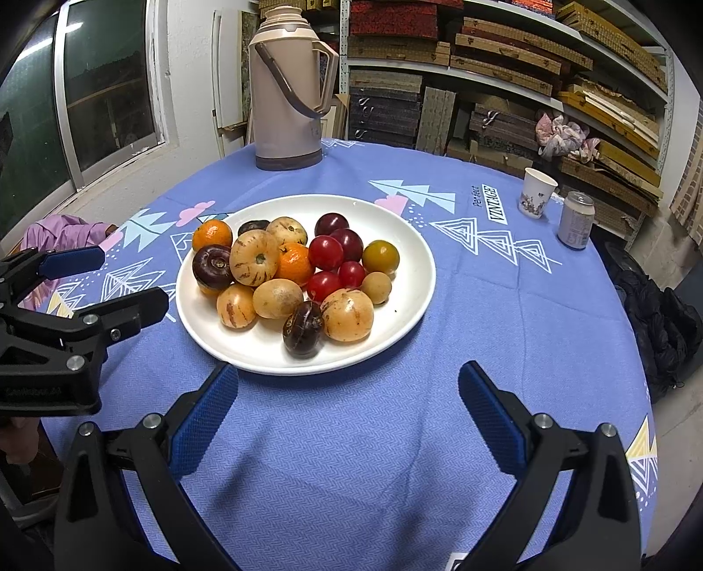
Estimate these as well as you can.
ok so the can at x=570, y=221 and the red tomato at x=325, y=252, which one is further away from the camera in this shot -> can
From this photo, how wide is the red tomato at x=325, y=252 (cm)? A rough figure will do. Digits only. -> 3
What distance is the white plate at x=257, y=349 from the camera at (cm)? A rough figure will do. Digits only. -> 21
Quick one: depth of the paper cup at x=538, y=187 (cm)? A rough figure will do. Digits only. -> 38
